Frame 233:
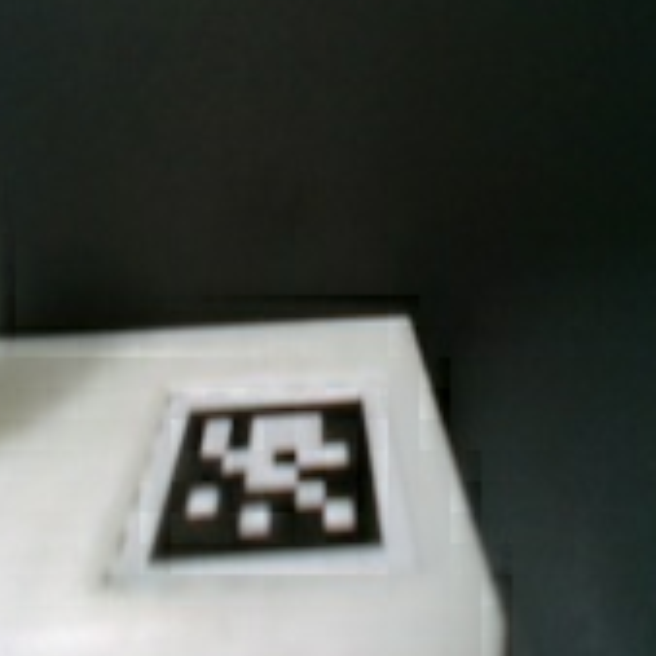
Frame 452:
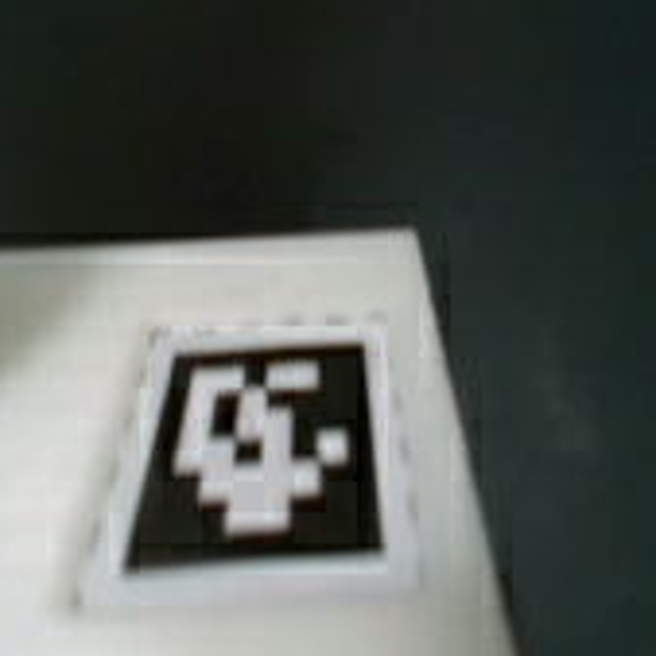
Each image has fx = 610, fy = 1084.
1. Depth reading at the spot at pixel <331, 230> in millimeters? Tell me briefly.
Roughly 133 mm.
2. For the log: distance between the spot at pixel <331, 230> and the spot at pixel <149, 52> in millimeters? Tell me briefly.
Around 43 mm, point to point.
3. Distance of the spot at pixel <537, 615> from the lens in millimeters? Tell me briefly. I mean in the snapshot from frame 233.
Roughly 101 mm.
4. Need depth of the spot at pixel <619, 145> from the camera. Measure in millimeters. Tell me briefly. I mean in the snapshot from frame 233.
It's roughly 89 mm from the lens.
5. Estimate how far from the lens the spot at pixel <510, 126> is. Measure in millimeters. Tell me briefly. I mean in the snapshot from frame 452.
It's about 129 mm away.
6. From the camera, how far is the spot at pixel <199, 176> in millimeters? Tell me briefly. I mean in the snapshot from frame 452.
I'd say 128 mm.
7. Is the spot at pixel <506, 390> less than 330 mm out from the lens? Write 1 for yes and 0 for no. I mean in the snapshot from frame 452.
1
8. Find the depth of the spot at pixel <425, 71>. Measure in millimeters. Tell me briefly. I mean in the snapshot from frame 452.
Close to 125 mm.
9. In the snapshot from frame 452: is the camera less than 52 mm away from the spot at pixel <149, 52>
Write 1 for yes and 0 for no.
0
